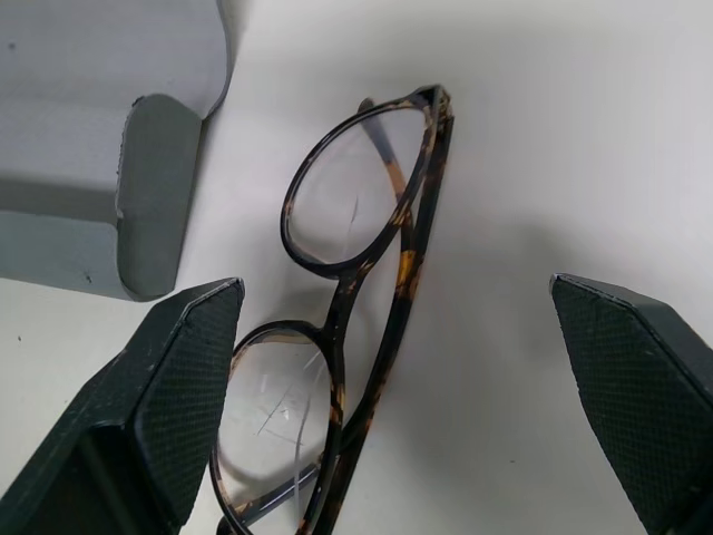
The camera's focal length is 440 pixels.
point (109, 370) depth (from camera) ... 6.2 centimeters
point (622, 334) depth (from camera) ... 7.4 centimeters
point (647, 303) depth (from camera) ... 7.4 centimeters
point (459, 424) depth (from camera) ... 11.3 centimeters
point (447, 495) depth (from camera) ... 10.9 centimeters
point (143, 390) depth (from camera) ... 6.0 centimeters
